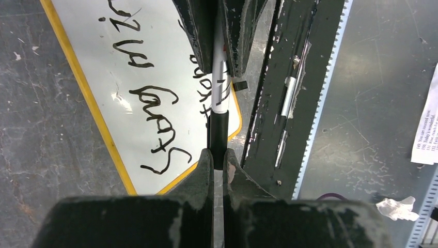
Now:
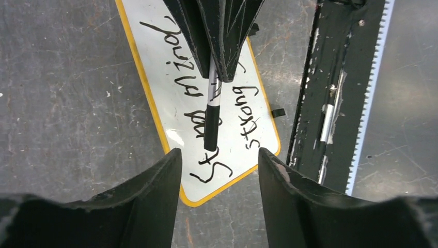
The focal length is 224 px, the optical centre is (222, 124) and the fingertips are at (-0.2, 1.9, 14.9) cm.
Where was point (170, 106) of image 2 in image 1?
[109, 80]
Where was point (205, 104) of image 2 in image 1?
[157, 77]
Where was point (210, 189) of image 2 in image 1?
[166, 180]
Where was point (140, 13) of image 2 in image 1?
out of view
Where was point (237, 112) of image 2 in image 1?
[196, 86]
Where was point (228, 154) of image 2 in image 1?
[186, 137]
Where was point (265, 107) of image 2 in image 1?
[226, 80]
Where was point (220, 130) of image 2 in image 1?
[176, 109]
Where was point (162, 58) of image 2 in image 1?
[92, 11]
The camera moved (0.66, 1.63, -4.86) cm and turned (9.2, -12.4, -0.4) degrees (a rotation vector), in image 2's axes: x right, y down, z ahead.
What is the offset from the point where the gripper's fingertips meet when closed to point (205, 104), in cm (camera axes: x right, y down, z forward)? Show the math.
Same point in image 1: (157, 77)
Lens distortion: small
With the camera's turn undone = (157, 77) rotated by (-9.2, 12.4, 0.4) degrees = (208, 115)
Disparity in y = 115 - 104 = 11 px
Pixels from centre = 115 - 124 = -9 px
Depth = (focal length × move down - pixels from centre × move ahead) / disparity = (224 × 1.63 - (-9) × (-4.86)) / 11 = (365.12 - 43.74) / 11 = 321.38 / 11 = 29.2 cm
Right of the camera = (x - centre x) × depth / focal length = (205 - 222) × 29.2 / 224 = -2.2 cm
Down from the camera = (y - centre y) × depth / focal length = (104 - 124) × 29.2 / 224 = -2.6 cm
From the fingertips = (right, down, depth) - fingertips = (-2.2, -2.6, 29.2) - (-0.2, 1.9, 14.9) = (-2.0, -4.5, 14.3) cm
If I closed now, would that point be between the fingertips? no
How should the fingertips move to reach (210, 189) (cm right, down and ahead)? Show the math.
Same point in image 1: (166, 180)
Lens distortion: small
With the camera's turn undone = (166, 180) rotated by (-9.2, 12.4, 0.4) degrees = (214, 218)
Disparity in y = 218 - 189 = 29 px
Pixels from centre = 218 - 124 = 94 px
Depth = (focal length × move down - pixels from centre × move ahead) / disparity = (224 × 1.63 - 94 × (-4.86)) / 29 = (365.12 - (-456.84)) / 29 = 821.96 / 29 = 28.3 cm
Right of the camera = (x - centre x) × depth / focal length = (210 - 222) × 28.3 / 224 = -1.5 cm
Down from the camera = (y - centre y) × depth / focal length = (189 - 124) × 28.3 / 224 = 8.2 cm
From the fingertips = (right, down, depth) - fingertips = (-1.5, 8.2, 28.3) - (-0.2, 1.9, 14.9) = (-1.3, 6.3, 13.4) cm
If I closed now, would that point be between the fingertips? no
